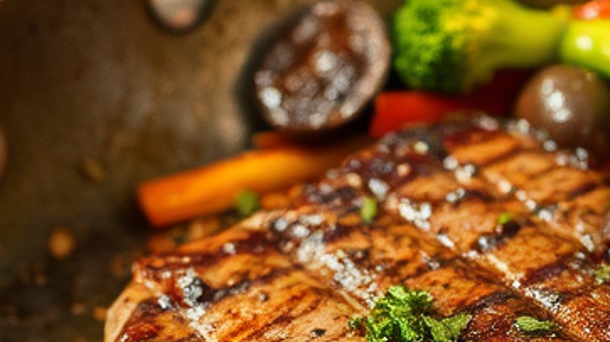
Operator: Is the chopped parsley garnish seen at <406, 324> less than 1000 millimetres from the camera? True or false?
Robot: True.
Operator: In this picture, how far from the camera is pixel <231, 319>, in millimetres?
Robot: Roughly 545 millimetres.
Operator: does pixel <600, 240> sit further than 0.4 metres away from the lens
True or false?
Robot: True.
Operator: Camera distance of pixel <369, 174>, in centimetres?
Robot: Roughly 58.2 centimetres.
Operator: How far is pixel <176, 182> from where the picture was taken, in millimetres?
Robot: Roughly 604 millimetres.
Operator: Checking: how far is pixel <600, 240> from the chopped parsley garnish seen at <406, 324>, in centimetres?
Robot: Roughly 5.2 centimetres.
